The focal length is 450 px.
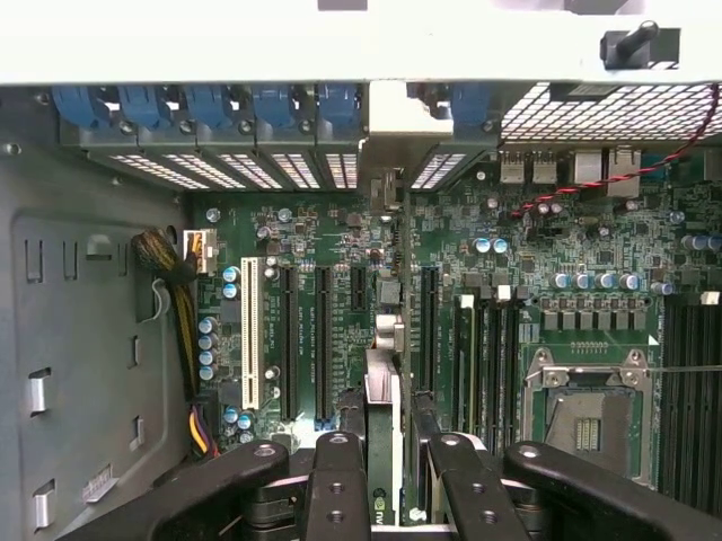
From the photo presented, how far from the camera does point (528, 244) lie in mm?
259

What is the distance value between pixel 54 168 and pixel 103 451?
11.3 cm

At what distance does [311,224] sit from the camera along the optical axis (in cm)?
26.0

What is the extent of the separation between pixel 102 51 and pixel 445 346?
0.21 m

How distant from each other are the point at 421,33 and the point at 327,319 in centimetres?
17.7

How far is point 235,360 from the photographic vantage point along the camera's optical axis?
0.859 ft

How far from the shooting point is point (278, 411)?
0.26 meters

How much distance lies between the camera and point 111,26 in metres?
0.11

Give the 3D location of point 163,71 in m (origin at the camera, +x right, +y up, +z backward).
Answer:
(-0.049, 0.051, -0.109)

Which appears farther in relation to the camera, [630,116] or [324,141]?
[630,116]

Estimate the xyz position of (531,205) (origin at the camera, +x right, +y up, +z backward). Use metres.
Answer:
(0.089, 0.037, -0.230)

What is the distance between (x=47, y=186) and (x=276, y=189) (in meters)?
0.12

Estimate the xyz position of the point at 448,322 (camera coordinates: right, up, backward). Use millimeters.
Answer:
(52, -28, -261)

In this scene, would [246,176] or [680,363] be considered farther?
[680,363]

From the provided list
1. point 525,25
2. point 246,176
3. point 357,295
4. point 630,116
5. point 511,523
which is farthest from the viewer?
point 357,295

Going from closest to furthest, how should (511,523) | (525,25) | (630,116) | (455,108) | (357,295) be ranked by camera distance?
(511,523), (525,25), (455,108), (630,116), (357,295)

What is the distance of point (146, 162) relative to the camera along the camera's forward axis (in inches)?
6.89

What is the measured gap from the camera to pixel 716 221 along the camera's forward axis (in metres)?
0.26

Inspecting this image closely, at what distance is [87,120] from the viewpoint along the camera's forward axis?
142mm

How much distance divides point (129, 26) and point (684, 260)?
0.30 metres

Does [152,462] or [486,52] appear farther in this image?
[152,462]

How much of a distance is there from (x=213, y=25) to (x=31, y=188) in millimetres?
83

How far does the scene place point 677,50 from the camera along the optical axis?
0.11 meters
